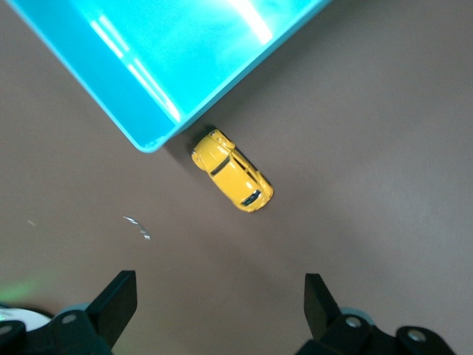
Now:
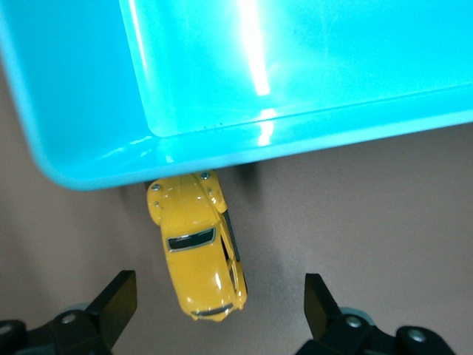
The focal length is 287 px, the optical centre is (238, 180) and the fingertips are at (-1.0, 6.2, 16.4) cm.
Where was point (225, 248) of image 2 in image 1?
[240, 163]
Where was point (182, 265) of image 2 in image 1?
[220, 181]
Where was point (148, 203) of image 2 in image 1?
[194, 161]
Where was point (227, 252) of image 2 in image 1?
[242, 165]
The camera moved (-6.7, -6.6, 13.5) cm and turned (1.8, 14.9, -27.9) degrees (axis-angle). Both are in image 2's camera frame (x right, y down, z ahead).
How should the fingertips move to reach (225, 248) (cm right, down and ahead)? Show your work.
Same point in image 1: (240, 163)
Lens distortion: small
With the camera's turn undone = (240, 163) rotated by (-1.8, -14.9, 27.9) degrees = (173, 156)
Shift in y = 156 - 248 = -92 px
Pixels from centre = 156 - 180 = -24 px
Depth = (focal length * move down - pixels from centre * move ahead) / shift = (287 * (-6.6) - (-24) * 13.5) / (-92) = (-1894.2 - (-324)) / (-92) = -1570.2 / (-92) = 17.1 cm
Right of the camera = (x - centre x) * depth / focal length = (225 - 238) * 17.1 / 287 = -0.8 cm
Down from the camera = (y - centre y) * depth / focal length = (248 - 180) * 17.1 / 287 = 4.1 cm
Offset = (right, down, depth) - fingertips = (-0.8, 4.1, 17.1) - (-1.0, 6.2, 16.4) = (0.2, -2.1, 0.7) cm
Is that point where the fingertips would close? no
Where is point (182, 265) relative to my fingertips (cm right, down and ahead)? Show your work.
Same point in image 1: (220, 181)
Lens distortion: small
With the camera's turn undone = (220, 181) rotated by (-1.8, -14.9, 27.9) degrees = (145, 162)
Shift in y = 162 - 265 = -103 px
Pixels from centre = 162 - 180 = -18 px
Depth = (focal length * move down - pixels from centre * move ahead) / shift = (287 * (-6.6) - (-18) * 13.5) / (-103) = (-1894.2 - (-243)) / (-103) = -1651.2 / (-103) = 16.0 cm
Right of the camera = (x - centre x) * depth / focal length = (182 - 238) * 16.0 / 287 = -3.1 cm
Down from the camera = (y - centre y) * depth / focal length = (265 - 180) * 16.0 / 287 = 4.7 cm
Offset = (right, down, depth) - fingertips = (-3.1, 4.7, 16.0) - (-1.0, 6.2, 16.4) = (-2.1, -1.5, -0.4) cm
Is that point where the fingertips would close? maybe
